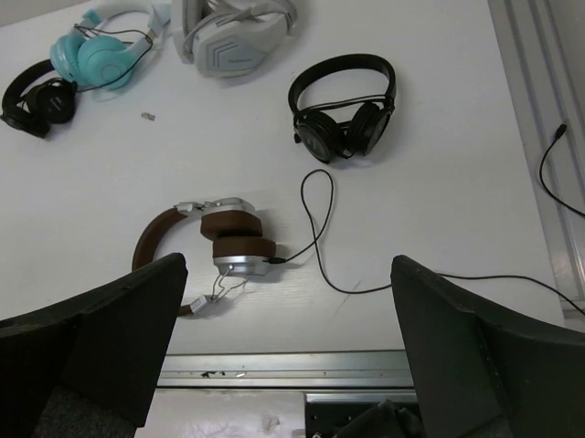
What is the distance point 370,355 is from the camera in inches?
16.80

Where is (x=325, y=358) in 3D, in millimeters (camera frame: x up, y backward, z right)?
(-174, -439, 31)

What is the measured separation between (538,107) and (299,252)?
14.16 inches

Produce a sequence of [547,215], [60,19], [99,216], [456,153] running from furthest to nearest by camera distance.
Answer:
[60,19] > [99,216] > [456,153] > [547,215]

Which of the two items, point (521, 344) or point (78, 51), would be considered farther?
point (78, 51)

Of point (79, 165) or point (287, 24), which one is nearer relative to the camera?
point (287, 24)

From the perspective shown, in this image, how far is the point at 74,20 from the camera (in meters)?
0.730

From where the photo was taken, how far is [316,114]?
18.08 inches

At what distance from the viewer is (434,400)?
0.101 m

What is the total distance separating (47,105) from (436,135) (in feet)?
2.103

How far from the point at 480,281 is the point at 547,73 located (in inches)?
11.36

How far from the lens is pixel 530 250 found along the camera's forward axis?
412 millimetres

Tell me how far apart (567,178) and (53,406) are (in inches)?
20.27

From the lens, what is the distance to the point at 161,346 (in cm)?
12.4

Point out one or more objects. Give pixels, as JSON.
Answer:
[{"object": "cable", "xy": [314, 220]}]

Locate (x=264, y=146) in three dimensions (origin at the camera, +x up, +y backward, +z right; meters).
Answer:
(0.105, -0.537, -0.054)

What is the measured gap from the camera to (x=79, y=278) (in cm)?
56.0

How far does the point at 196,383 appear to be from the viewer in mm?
472
